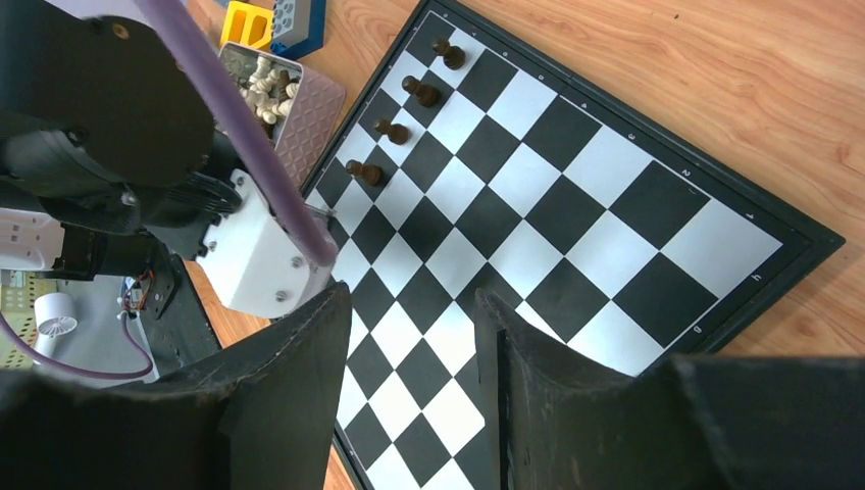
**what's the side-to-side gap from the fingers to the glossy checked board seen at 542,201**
7.5 cm to the right

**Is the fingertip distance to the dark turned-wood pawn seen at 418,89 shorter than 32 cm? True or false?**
true

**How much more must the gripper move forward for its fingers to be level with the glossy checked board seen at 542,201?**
10.8 cm

